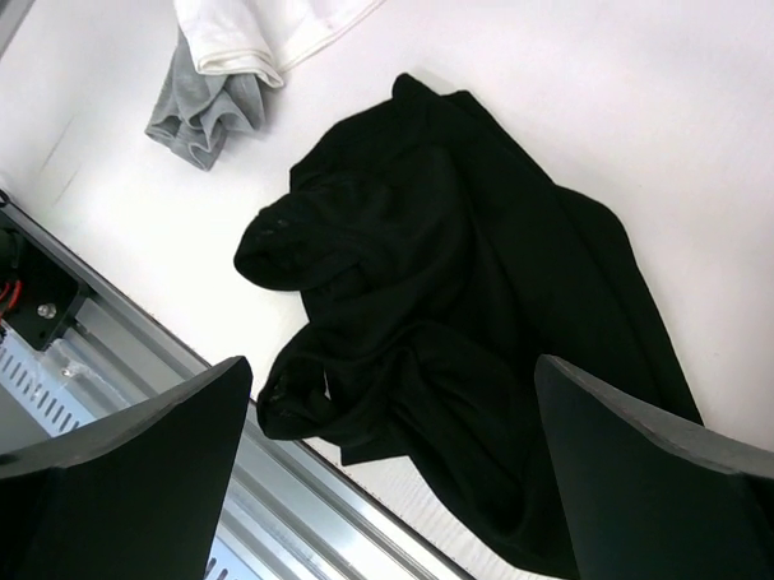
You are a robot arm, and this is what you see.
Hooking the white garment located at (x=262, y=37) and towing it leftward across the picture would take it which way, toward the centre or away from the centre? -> away from the centre
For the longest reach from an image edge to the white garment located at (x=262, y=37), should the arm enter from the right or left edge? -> right
